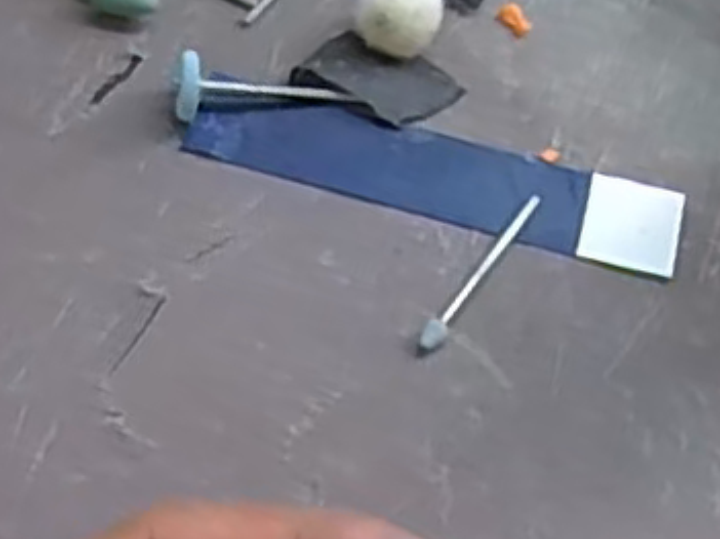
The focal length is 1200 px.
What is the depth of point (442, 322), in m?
0.235
